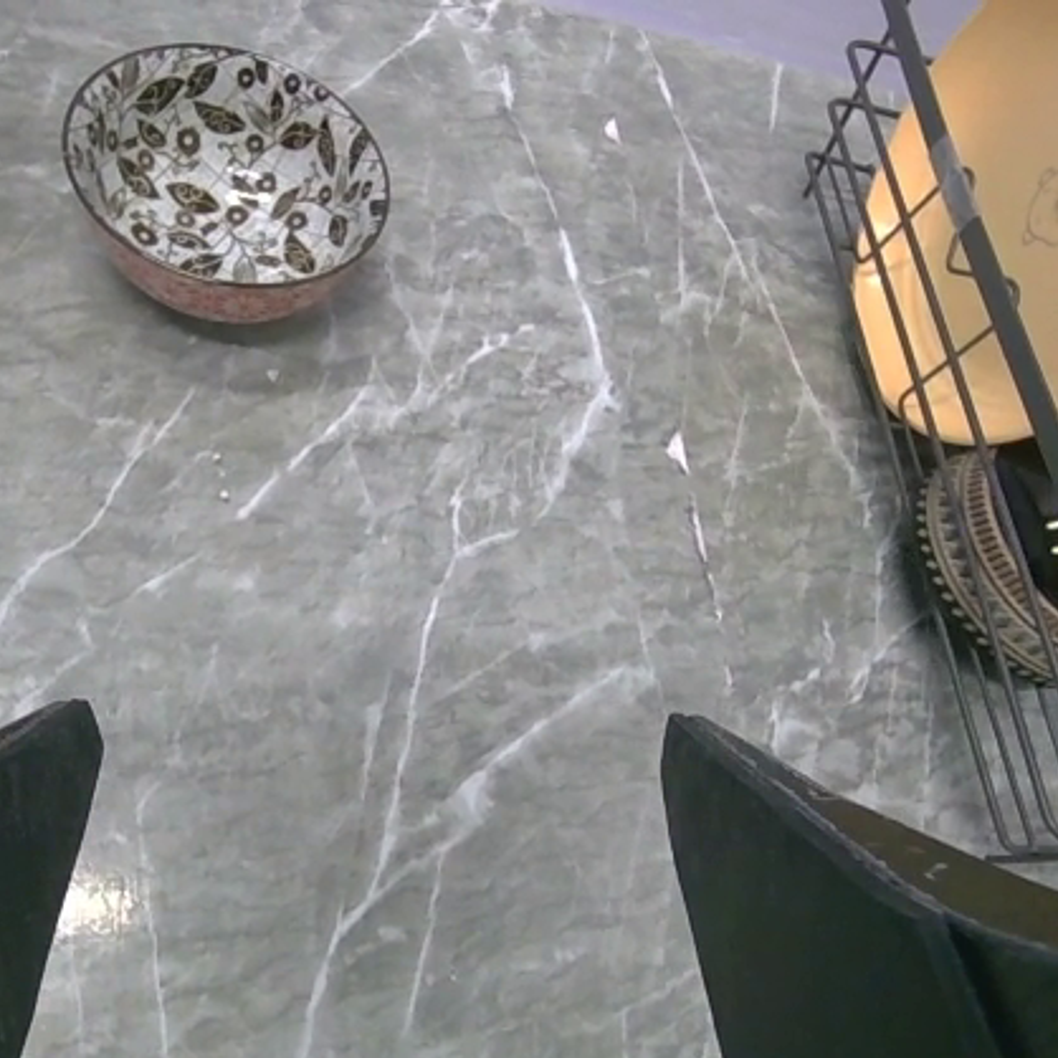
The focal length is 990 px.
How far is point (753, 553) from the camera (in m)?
0.424
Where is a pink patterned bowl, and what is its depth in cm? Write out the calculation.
Pixel: (231, 188)
Edge pixels: (109, 63), (333, 287)
Size in pixels = sqrt((333 - 109)^2 + (287 - 63)^2) = 317 px
Actual size ≈ 11.9 cm
Distance from the camera = focal length * actual size / size in pixels = 990 * 11.9 / 317 = 37.2 cm
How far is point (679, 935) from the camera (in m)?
0.345
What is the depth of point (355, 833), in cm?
32.8
